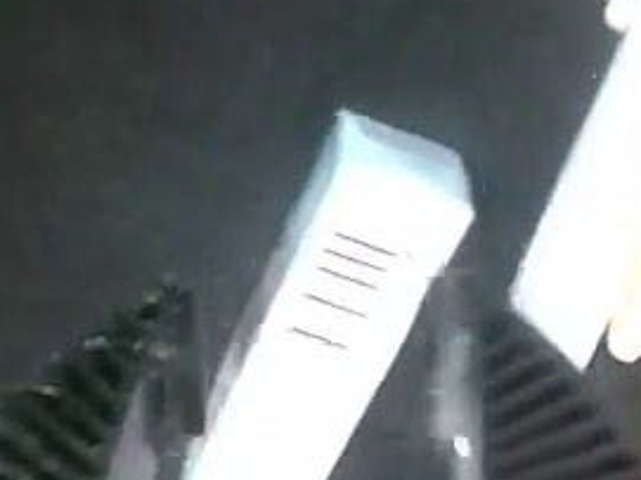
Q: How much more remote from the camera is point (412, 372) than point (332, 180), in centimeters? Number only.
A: 3.5
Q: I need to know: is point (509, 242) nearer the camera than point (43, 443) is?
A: No
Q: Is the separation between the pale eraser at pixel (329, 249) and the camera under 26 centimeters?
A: Yes
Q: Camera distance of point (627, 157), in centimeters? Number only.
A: 12.3
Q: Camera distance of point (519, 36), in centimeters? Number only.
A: 12.9
